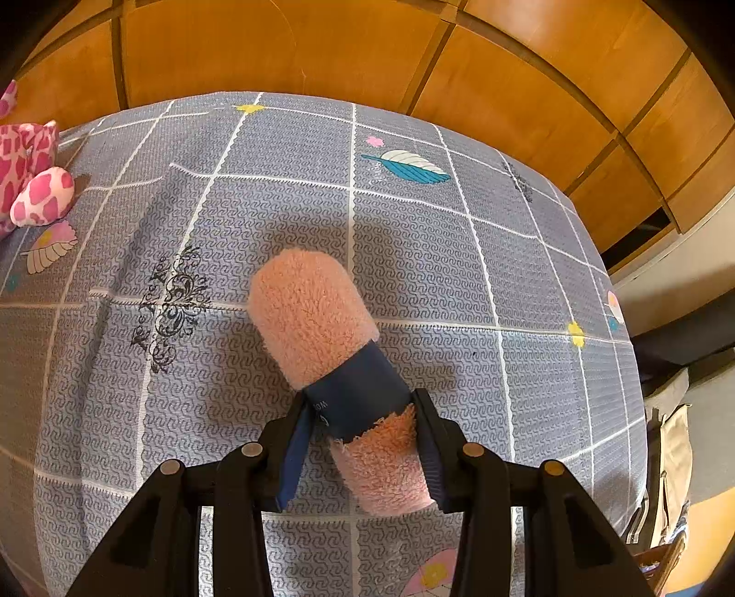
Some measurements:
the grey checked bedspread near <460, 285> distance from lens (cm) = 18.2
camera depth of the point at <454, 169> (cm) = 24.3
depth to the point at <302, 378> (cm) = 10.4
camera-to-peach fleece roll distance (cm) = 10.6
